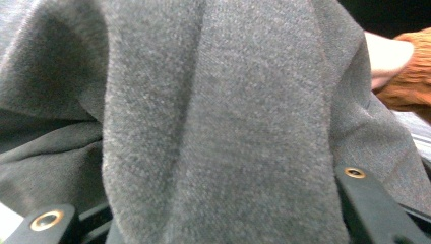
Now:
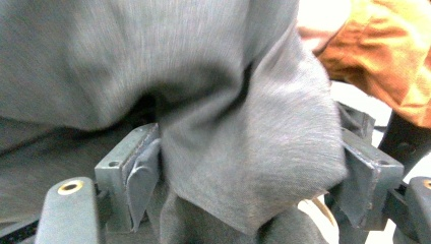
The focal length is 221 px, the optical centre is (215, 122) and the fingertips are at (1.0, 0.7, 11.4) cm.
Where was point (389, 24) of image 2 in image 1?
out of view
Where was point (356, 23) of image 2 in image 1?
[419, 66]
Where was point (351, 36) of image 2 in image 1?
[414, 76]
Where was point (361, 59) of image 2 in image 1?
[427, 97]
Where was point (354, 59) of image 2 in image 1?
[419, 96]
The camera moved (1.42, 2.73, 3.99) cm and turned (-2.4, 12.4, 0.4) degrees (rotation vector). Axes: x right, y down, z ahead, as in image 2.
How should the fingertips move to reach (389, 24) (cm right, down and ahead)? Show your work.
In image 1: out of view, so can't triangulate
Estimated depth ≈ 19.0 cm
Right of the camera ≈ 15.1 cm
Down from the camera ≈ -8.5 cm
From the fingertips = (right, down, depth) - fingertips = (15.1, -8.5, 19.0) - (1.0, 0.7, 11.4) = (14.1, -9.2, 7.6) cm
Between the fingers? no
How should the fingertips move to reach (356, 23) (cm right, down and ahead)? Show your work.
In image 1: (419, 66)
Lens distortion: small
With the camera's turn undone = (419, 66) rotated by (2.4, -12.4, -0.4) degrees = (345, 64)
Parallax in y = 64 - 23 = 41 px
Pixels from centre = 64 - 122 = -58 px
Depth = (focal length × move down - pixels from centre × move ahead) / parallax = (221 × 2.73 - (-58) × 3.99) / 41 = (603.33 - (-231.42)) / 41 = 834.75 / 41 = 20.4 cm
Right of the camera = (x - centre x) × depth / focal length = (356 - 215) × 20.4 / 221 = 13.0 cm
Down from the camera = (y - centre y) × depth / focal length = (23 - 122) × 20.4 / 221 = -9.1 cm
From the fingertips = (right, down, depth) - fingertips = (13.0, -9.1, 20.4) - (1.0, 0.7, 11.4) = (12.0, -9.8, 9.0) cm
Between the fingers? no
